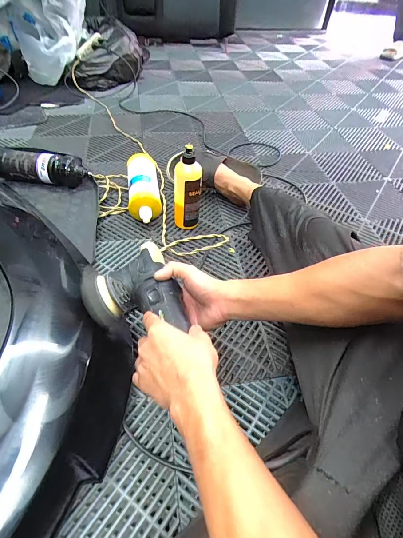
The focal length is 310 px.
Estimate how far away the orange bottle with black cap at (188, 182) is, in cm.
73.9
